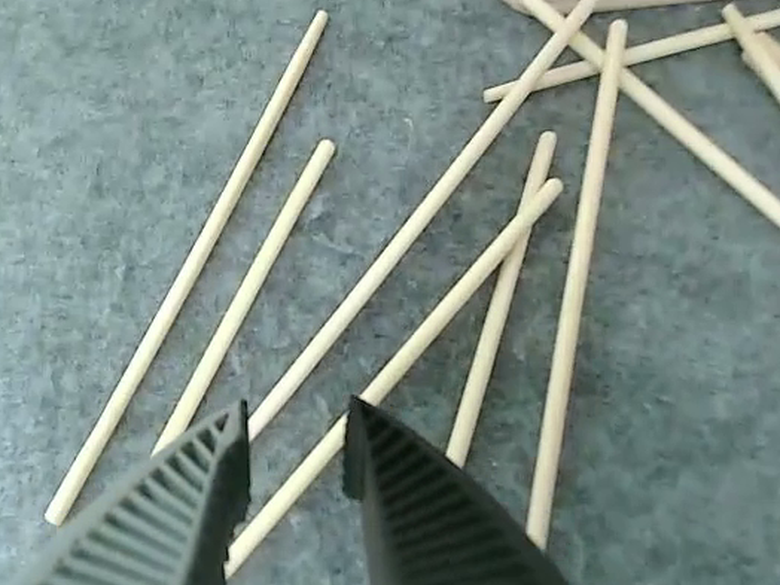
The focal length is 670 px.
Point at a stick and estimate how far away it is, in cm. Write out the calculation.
Position in the image: (162, 322)
Endpoints: (51, 523), (327, 15)
Apparent span = √((327 - 51)² + (523 - 15)²) = 578 px
Actual span ≈ 19.3 cm
Depth = focal length · actual span / apparent span = 670 · 19.3 / 578 = 22.4 cm
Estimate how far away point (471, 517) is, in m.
0.10
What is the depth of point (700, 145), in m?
0.22
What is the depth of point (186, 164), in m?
0.23
